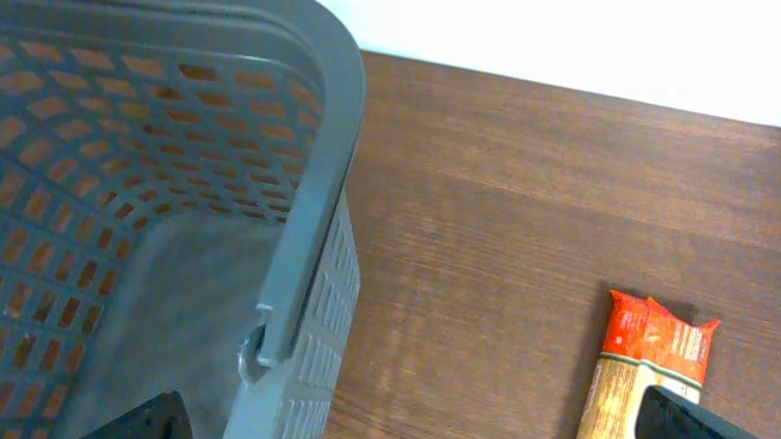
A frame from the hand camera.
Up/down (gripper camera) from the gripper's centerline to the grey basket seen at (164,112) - Up
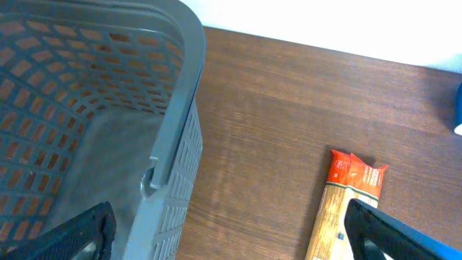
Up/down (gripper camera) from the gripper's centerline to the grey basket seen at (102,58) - Up
